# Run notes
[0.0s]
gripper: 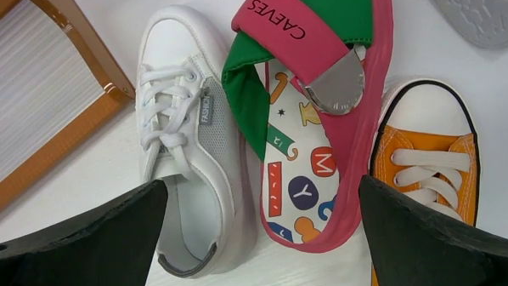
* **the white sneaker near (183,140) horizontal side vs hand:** Left.
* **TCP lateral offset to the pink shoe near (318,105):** Right: 0.034 metres.
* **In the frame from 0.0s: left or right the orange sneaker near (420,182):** Right.
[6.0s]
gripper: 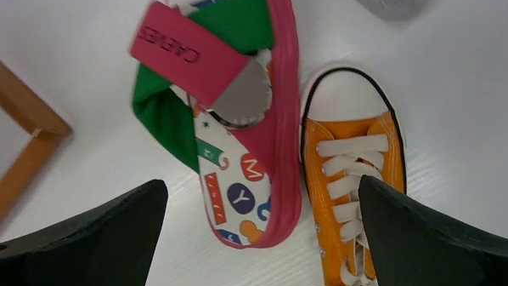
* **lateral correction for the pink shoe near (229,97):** Left: 0.022 metres.
